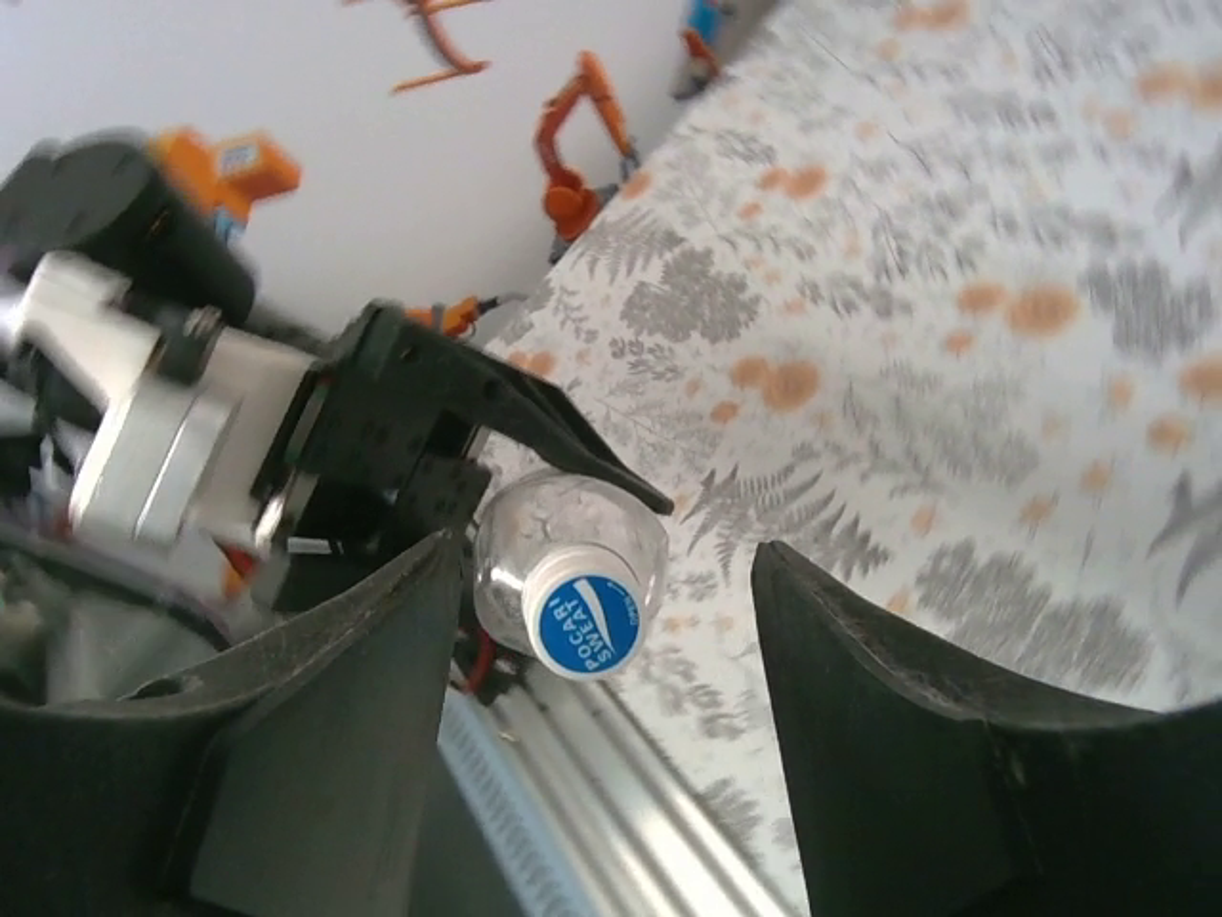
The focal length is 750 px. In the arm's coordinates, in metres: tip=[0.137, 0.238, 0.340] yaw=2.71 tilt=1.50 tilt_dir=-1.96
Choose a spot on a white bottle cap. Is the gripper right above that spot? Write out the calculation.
White bottle cap: at (583, 602)
Where the gripper would land: (963, 816)
Error right in the image ~ -0.023 m
Error up in the image ~ 0.005 m
Image right, in the arm's axes = (cos(yaw), sin(yaw)) = (cos(2.71), sin(2.71)) = (-0.908, 0.418)
Image up, in the arm's axes = (-sin(yaw), cos(yaw)) = (-0.418, -0.908)
Move = error right * image right + error up * image up = -0.023 * (-0.908, 0.418) + 0.005 * (-0.418, -0.908) = (0.019, -0.014) m
New position = tip + move = (0.137, 0.238) + (0.019, -0.014) = (0.156, 0.224) m
Distance to move = sqrt(0.019**2 + (-0.014)**2) = 0.024 m
Lined up (within 0.02 m)? 0.024 >= 0.02, so no
